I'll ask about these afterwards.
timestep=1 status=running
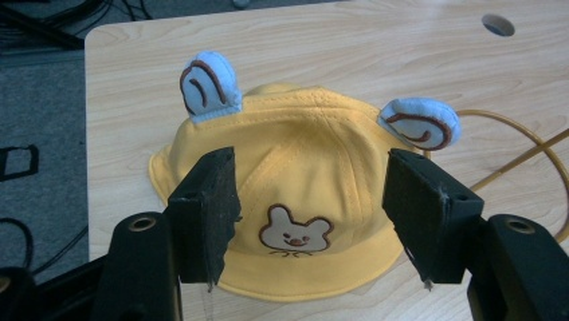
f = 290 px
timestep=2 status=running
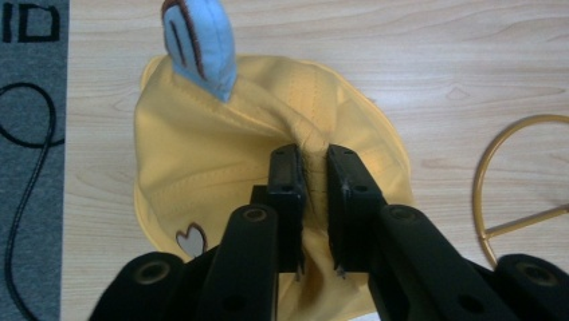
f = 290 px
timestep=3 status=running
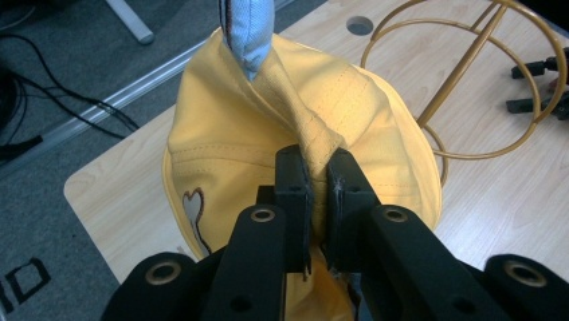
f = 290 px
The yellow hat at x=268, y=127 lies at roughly 12.2 cm from the camera.
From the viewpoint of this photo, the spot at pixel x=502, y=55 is 50.6 cm away.
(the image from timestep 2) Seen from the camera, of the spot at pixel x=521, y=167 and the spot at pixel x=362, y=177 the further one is the spot at pixel x=521, y=167.
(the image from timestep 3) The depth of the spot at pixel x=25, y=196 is 103.7 cm.
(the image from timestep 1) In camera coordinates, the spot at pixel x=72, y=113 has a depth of 96.4 cm.
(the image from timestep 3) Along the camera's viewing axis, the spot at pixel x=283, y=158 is 10.0 cm out.
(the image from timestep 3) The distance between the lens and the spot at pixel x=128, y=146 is 44.1 cm.
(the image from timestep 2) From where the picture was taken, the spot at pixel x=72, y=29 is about 22.0 cm away.
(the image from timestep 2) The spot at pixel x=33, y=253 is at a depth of 74.9 cm.
